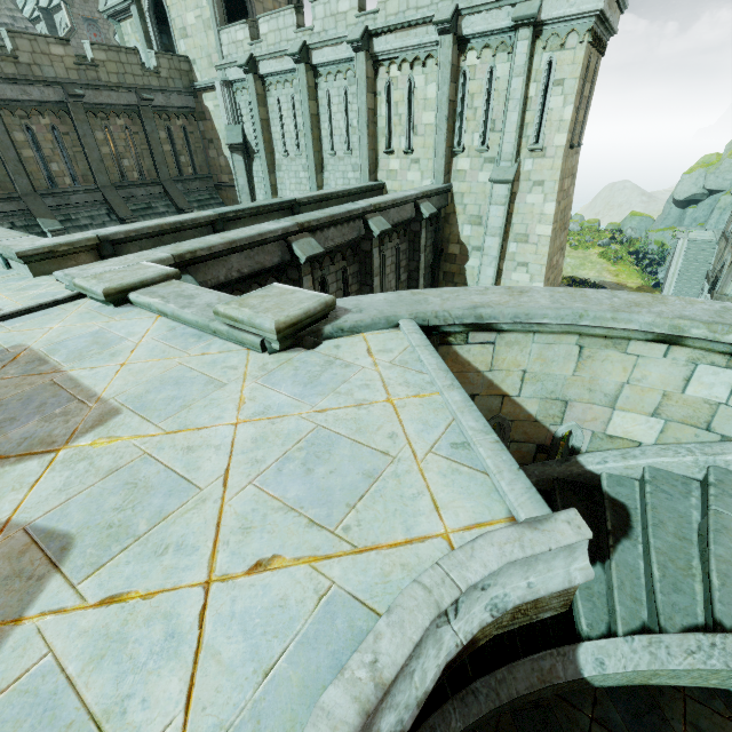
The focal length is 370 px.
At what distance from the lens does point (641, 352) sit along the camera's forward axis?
417cm

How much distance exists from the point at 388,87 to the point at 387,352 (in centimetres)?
1589

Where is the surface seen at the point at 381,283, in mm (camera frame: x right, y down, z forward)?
(522, -2805, 12383)

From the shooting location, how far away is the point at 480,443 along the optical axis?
7.93 ft

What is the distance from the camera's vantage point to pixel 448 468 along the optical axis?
93.2 inches

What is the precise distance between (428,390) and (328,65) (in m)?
18.4

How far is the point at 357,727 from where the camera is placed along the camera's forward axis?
4.24 ft

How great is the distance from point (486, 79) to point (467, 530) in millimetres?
15890

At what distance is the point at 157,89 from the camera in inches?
746

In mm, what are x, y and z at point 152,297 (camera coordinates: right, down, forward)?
(-2839, -906, 4871)

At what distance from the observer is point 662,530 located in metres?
3.62

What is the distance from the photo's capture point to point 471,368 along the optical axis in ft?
15.5

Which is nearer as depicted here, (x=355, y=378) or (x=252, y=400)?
(x=252, y=400)

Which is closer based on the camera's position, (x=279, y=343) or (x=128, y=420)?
(x=128, y=420)

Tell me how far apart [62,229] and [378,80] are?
49.5ft

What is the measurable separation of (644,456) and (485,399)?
1.90 meters

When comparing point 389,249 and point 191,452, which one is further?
point 389,249

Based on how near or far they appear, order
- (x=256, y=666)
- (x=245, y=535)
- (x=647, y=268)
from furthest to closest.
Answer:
(x=647, y=268) → (x=245, y=535) → (x=256, y=666)

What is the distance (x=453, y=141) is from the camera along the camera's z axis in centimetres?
1440

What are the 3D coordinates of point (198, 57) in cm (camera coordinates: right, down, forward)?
(-891, -1638, 1945)

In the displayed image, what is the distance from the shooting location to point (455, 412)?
272cm

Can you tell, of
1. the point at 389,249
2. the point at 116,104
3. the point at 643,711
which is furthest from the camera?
the point at 116,104

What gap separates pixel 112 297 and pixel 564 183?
1527 centimetres
